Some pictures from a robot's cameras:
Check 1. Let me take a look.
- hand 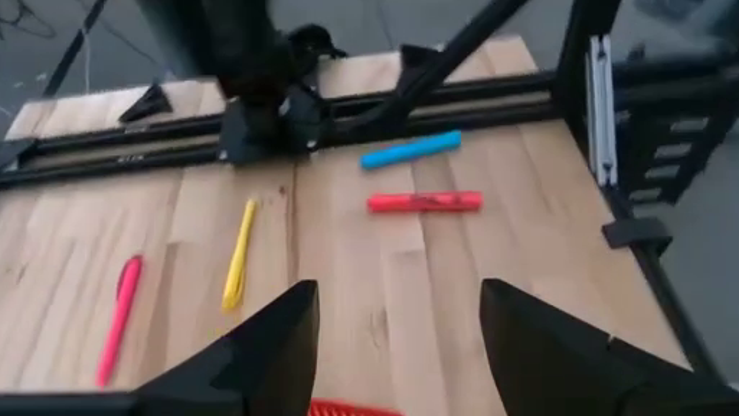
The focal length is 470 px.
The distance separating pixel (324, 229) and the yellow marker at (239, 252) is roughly 9.2 cm.
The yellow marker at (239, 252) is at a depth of 48.3 cm.
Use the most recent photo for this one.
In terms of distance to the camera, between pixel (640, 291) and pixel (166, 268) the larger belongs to pixel (166, 268).
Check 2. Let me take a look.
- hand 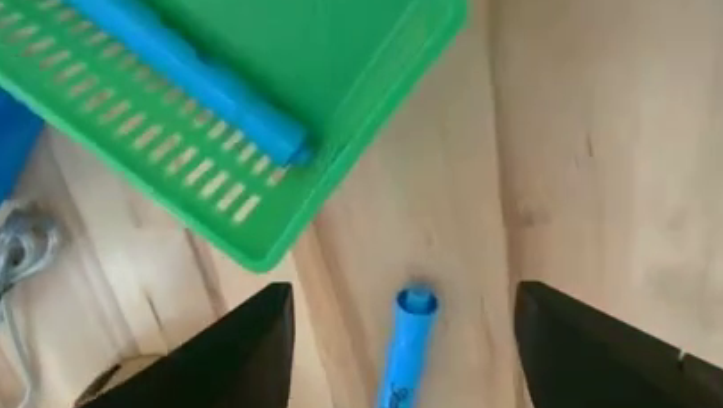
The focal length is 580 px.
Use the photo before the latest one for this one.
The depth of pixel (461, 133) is 57.3 cm.
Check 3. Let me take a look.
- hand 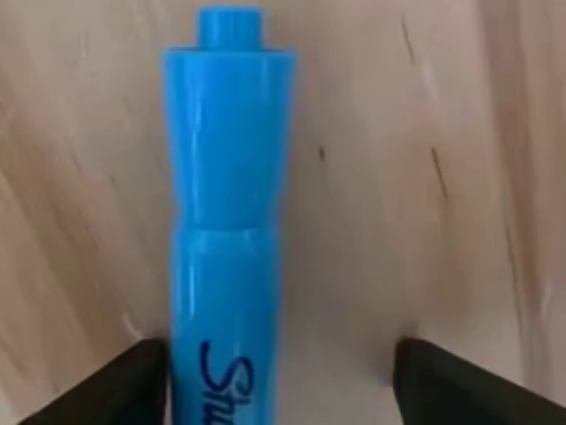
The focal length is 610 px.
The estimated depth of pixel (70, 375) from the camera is 10.4 cm.
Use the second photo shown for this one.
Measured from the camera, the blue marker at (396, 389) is 25.5 cm away.
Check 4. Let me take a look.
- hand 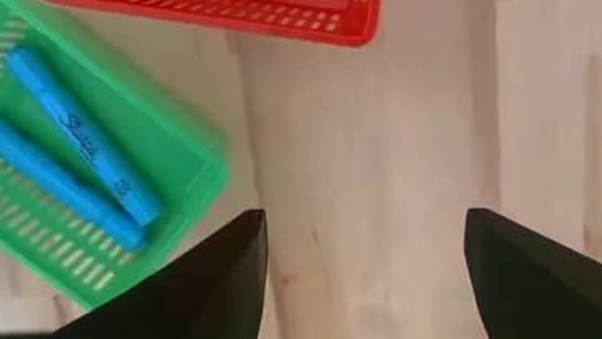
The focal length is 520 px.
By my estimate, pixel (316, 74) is 27.9 cm from the camera.
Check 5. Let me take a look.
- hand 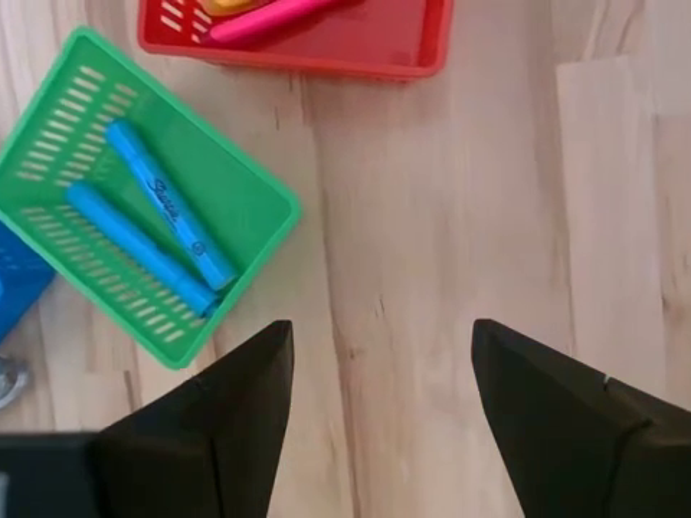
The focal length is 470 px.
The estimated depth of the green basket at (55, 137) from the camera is 26.3 cm.
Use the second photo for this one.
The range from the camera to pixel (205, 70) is 20.8 cm.
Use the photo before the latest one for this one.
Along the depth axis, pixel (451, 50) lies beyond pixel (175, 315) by 20.2 cm.
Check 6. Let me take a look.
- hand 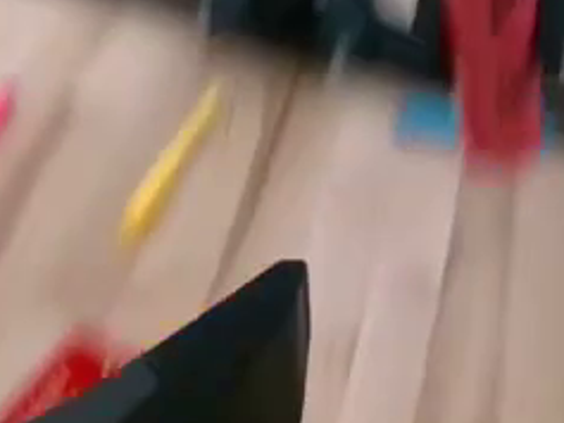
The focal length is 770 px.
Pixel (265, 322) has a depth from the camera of 8.5 cm.
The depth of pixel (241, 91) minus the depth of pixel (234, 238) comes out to 7.8 cm.
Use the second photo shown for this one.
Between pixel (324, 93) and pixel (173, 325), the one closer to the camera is pixel (324, 93).
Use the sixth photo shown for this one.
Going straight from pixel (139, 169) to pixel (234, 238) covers 7.9 cm.
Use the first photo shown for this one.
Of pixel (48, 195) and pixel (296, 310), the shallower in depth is pixel (296, 310).
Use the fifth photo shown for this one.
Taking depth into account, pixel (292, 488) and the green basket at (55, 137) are 25.6 cm apart.
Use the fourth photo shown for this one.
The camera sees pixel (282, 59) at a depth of 28.0 cm.
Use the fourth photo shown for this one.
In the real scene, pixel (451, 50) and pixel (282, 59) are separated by 9.0 cm, point to point.
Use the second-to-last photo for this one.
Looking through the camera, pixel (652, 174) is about 24.9 cm away.
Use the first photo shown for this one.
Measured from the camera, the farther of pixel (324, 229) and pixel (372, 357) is pixel (324, 229).
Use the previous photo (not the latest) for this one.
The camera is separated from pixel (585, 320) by 26.0 cm.
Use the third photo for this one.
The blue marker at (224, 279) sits 8.4 cm from the camera.
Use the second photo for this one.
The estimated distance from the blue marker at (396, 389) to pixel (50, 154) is 19.5 cm.
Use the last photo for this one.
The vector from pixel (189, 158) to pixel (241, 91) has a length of 7.6 cm.
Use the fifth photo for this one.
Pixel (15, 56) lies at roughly 30.7 cm from the camera.
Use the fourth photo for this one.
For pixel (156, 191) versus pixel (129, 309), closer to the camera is pixel (129, 309).
